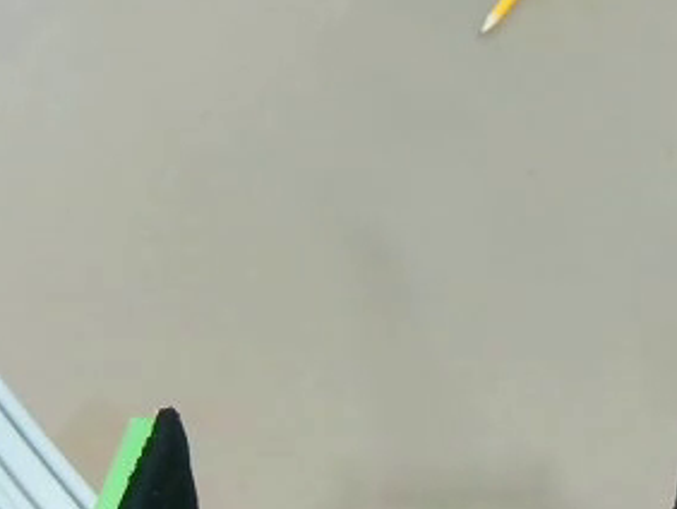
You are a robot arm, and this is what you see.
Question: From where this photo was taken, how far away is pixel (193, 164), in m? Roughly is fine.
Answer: 0.55 m.

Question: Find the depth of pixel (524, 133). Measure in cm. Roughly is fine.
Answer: 52 cm.

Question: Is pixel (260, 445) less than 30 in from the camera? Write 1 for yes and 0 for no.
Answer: 1

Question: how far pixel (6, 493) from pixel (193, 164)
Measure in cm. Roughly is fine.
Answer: 32 cm.

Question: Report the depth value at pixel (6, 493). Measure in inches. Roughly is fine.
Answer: 26 in.

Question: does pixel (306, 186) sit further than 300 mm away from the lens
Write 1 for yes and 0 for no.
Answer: 1

